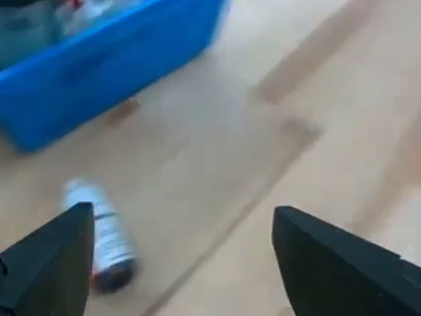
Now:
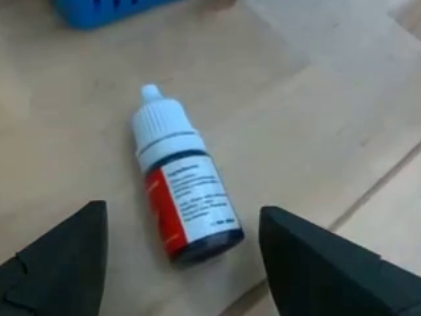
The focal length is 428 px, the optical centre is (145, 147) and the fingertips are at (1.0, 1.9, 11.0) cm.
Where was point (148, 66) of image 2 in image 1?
[77, 167]
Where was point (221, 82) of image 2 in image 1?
[128, 166]
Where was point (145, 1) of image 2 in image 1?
[72, 123]
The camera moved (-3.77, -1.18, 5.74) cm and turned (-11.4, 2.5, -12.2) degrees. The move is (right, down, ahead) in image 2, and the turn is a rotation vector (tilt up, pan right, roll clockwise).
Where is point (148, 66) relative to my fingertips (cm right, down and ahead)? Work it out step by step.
Same point in image 1: (77, 167)
Lens distortion: small
Corrected for the turn = (77, 167) rotated by (11.4, -2.5, 12.2) degrees = (63, 64)
Parallax in x = 63 − 148 = -85 px
Pixels from centre = 63 − 145 = -82 px
Depth = (focal length × move right − pixels from centre × move ahead) ÷ parallax = (428 × (-3.77) − (-82) × 5.74) ÷ (-85) = (-1613.56 − (-470.68)) ÷ (-85) = -1142.88 ÷ (-85) = 13.4 cm
Right of the camera = (x − centre x) × depth ÷ focal length = (148 − 145) × 13.4 ÷ 428 = 0.1 cm
Down from the camera = (y − centre y) × depth ÷ focal length = (66 − 147) × 13.4 ÷ 428 = -2.5 cm
Offset = (right, down, depth) − fingertips = (0.1, -2.5, 13.4) − (1.0, 1.9, 11.0) = (-0.9, -4.4, 2.4) cm
Would closing now pinch that exact spot? no
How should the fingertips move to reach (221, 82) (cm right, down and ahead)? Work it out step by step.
Same point in image 1: (128, 166)
Lens distortion: small
Corrected for the turn = (128, 166) rotated by (11.4, -2.5, 12.2) degrees = (114, 75)
Parallax in x = 114 − 221 = -107 px
Pixels from centre = 114 − 145 = -31 px
Depth = (focal length × move right − pixels from centre × move ahead) ÷ parallax = (428 × (-3.77) − (-31) × 5.74) ÷ (-107) = (-1613.56 − (-177.94)) ÷ (-107) = -1435.62 ÷ (-107) = 13.4 cm
Right of the camera = (x − centre x) × depth ÷ focal length = (221 − 145) × 13.4 ÷ 428 = 2.4 cm
Down from the camera = (y − centre y) × depth ÷ focal length = (82 − 147) × 13.4 ÷ 428 = -2.0 cm
Offset = (right, down, depth) − fingertips = (2.4, -2.0, 13.4) − (1.0, 1.9, 11.0) = (1.4, -3.9, 2.4) cm
Would closing now pinch that exact spot? no
